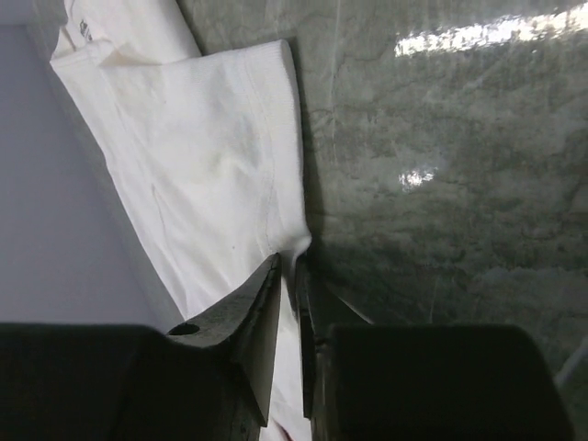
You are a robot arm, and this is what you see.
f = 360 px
(1) In three-dimensional space, how far apart are the spot at (x=348, y=283) and the spot at (x=457, y=270)? Reply in plain English.
Solution: Somewhere around 4.8 cm.
(2) i need the depth for the spot at (x=457, y=270)
Reply in plain English.
Solution: I'd estimate 9.1 cm.
(3) Which is nearest the camera out of the spot at (x=335, y=60) and the spot at (x=348, y=283)? Reply in plain English.
Solution: Going with the spot at (x=335, y=60).
(4) Between the spot at (x=180, y=202) and the spot at (x=396, y=50), which is nearer the lens? Reply in plain English.
Solution: Pretty sure it's the spot at (x=396, y=50).
